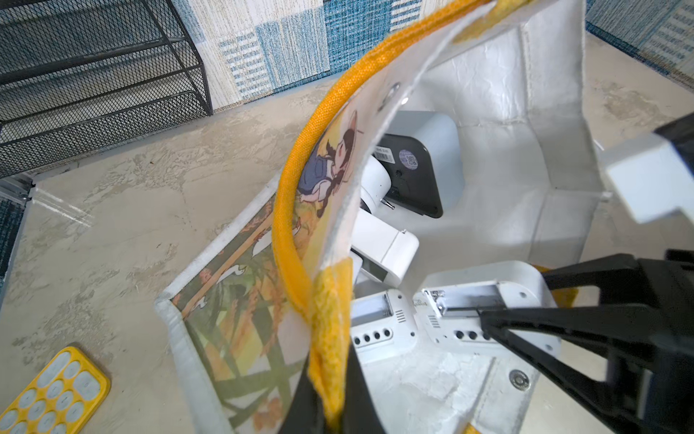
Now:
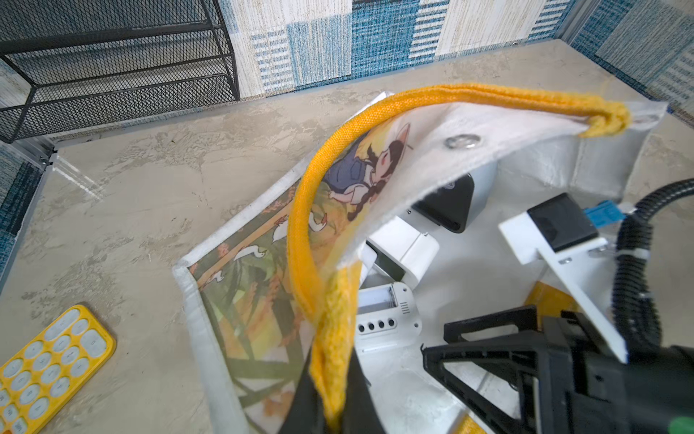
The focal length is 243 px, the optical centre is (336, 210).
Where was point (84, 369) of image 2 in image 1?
[79, 413]
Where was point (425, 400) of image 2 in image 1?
[425, 412]
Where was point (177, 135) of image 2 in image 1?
[155, 155]
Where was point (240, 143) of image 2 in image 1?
[220, 157]
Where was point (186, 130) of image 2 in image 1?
[164, 149]
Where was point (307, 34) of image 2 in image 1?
[278, 33]
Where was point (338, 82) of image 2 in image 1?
[318, 79]
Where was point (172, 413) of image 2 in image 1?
out of view
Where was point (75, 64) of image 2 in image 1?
[39, 95]
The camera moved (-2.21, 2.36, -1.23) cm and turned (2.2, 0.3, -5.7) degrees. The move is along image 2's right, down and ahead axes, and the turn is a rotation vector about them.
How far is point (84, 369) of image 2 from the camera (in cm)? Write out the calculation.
In image 1: (79, 413)
Lens distortion: small, but non-square pixels can throw off triangulation
Depth by eye ≈ 26.0 cm
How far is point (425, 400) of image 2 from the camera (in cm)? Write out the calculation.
In image 1: (425, 412)
Lens distortion: small, but non-square pixels can throw off triangulation
Depth by eye ≈ 24.2 cm
